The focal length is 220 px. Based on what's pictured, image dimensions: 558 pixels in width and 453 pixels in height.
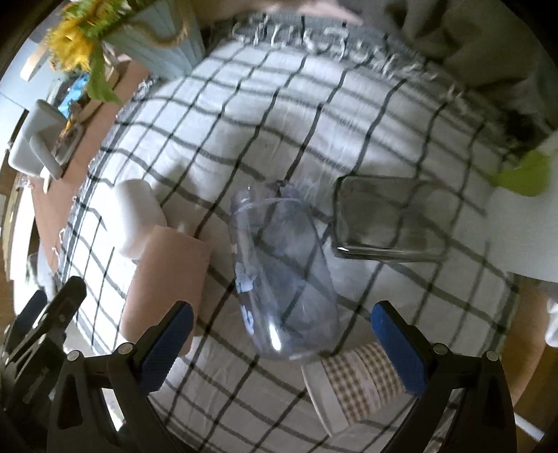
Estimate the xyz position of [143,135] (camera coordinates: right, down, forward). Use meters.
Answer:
(-0.202, -0.139, 0.260)

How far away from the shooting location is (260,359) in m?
0.179

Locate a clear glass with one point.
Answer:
[282,276]

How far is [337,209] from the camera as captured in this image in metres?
0.147

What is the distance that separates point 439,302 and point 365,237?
0.111 metres

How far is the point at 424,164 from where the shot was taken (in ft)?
0.616

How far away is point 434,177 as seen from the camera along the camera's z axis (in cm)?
18.4

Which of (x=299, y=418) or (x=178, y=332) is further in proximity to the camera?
(x=299, y=418)

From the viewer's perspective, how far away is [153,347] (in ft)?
0.212

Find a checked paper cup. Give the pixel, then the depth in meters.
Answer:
(352, 386), 0.112 meters

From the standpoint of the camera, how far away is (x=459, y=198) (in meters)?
0.174

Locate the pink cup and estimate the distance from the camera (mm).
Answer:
[165,280], 150 mm

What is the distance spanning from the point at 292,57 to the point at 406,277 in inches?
12.37

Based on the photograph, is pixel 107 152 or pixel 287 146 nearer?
pixel 287 146

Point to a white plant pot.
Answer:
(525,227)

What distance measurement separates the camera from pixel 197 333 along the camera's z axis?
0.635ft

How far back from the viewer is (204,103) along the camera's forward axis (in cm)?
24.9

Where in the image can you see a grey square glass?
(388, 220)

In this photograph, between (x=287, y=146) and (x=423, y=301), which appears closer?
(x=423, y=301)

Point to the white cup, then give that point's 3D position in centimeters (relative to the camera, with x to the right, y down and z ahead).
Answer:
(137, 216), at (-13.0, -1.1, 17.1)

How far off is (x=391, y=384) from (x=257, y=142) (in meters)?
0.253

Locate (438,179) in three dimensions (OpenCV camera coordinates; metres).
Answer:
(0.169, -0.053, 0.182)

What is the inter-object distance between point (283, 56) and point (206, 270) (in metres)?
0.301
